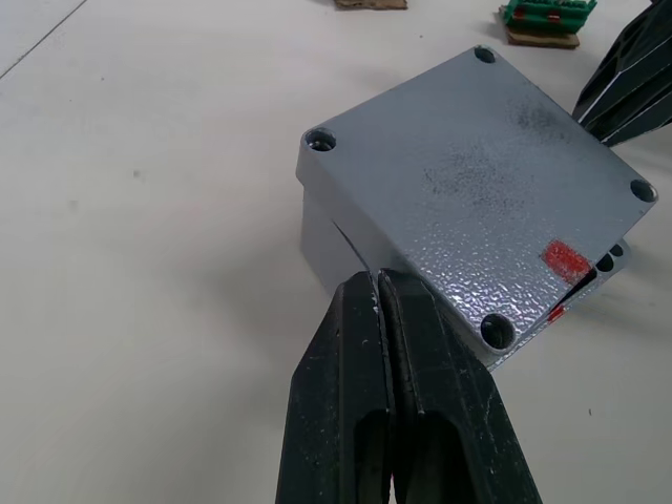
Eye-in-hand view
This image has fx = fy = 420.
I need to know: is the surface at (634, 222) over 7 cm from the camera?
Yes

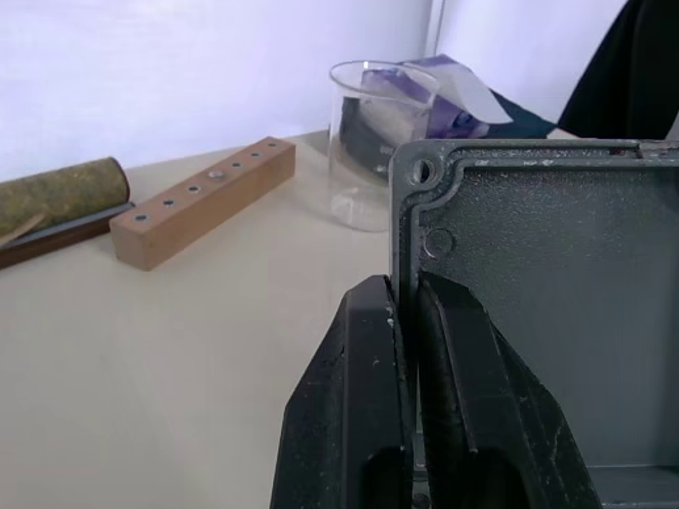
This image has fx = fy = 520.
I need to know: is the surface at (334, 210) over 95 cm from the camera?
No

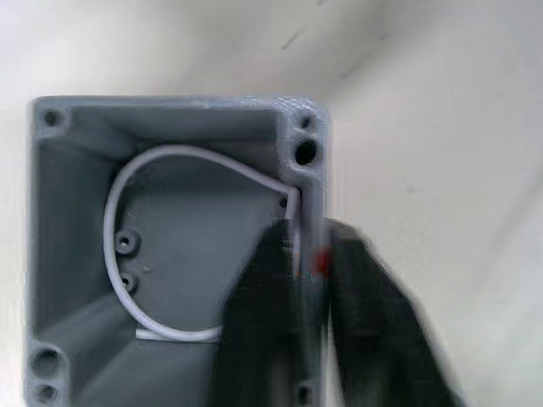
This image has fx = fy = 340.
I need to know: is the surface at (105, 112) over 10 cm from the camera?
No

